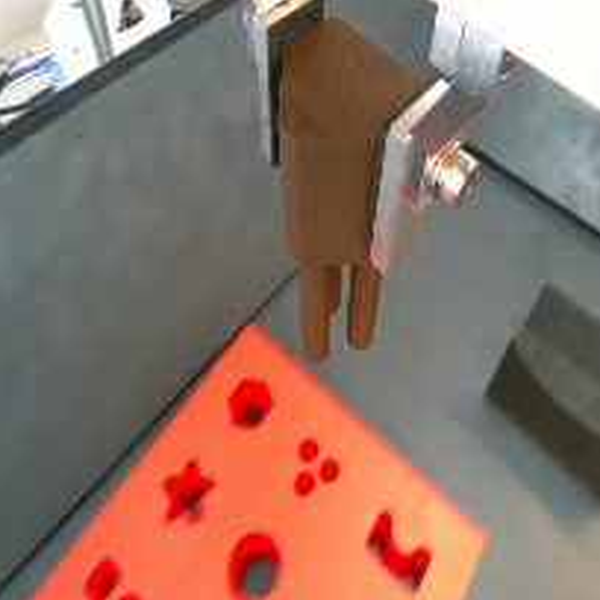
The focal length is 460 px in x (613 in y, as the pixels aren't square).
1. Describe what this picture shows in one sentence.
A metal gripper holds a brown piece with round pegs above a red-orange block that has holes of various shapes, with a dark block off to the right.
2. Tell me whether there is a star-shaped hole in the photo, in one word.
Yes
3. Give me the range from the camera to the board at [236, 536]. Round it.
Roughly 33 centimeters.
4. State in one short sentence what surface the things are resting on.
They are on a flat grey surface with raised grey walls.
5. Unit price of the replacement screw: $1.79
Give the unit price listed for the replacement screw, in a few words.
$1.79 per screw
